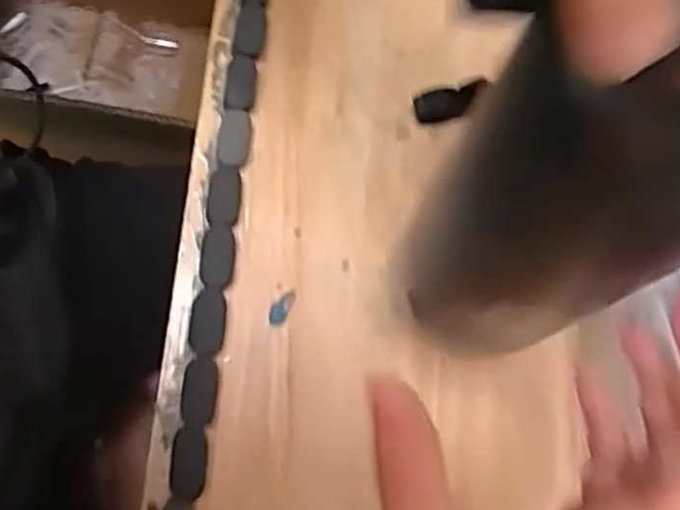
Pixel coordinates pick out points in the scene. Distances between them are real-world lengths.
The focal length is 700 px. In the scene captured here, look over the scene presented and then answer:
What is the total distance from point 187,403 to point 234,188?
0.127 m

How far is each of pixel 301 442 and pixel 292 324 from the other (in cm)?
6.6

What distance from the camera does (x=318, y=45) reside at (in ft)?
1.574

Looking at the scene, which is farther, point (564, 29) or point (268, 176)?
point (268, 176)

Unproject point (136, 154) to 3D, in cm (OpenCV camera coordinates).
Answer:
(-19.9, -9.8, 65.9)

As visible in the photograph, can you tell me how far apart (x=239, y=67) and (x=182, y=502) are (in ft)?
0.839

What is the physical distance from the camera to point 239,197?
1.439 feet

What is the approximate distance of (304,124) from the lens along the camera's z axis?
466 mm

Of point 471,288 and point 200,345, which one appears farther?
point 200,345

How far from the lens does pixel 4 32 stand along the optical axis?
109.4cm

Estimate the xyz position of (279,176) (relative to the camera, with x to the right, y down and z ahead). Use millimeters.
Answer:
(-40, -52, 454)

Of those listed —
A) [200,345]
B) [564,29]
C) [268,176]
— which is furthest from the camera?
[268,176]

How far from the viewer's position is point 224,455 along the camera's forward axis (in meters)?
0.421

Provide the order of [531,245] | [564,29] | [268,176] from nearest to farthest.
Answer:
1. [564,29]
2. [531,245]
3. [268,176]

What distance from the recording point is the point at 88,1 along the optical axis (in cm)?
115.3

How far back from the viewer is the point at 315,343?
1.427ft

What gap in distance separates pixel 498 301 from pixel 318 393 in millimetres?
198

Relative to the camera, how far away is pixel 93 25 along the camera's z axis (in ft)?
3.782

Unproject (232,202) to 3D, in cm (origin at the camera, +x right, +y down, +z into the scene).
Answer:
(-6.6, -3.2, 42.5)

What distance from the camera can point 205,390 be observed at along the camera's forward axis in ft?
1.335

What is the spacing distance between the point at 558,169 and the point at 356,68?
31.2 centimetres

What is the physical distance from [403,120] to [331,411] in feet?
0.620

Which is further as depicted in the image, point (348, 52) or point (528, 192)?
point (348, 52)
